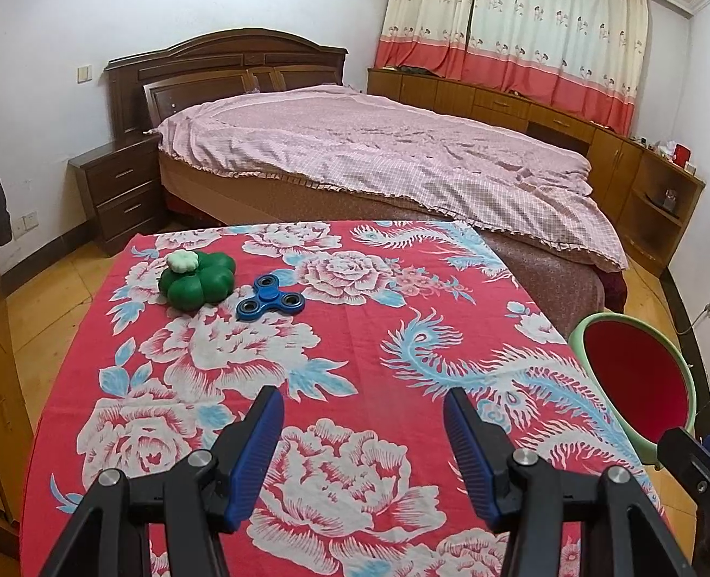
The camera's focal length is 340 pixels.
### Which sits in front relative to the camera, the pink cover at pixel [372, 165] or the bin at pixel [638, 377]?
bin

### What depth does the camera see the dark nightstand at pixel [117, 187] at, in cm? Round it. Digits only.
124

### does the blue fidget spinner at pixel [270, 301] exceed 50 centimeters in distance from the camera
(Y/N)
N

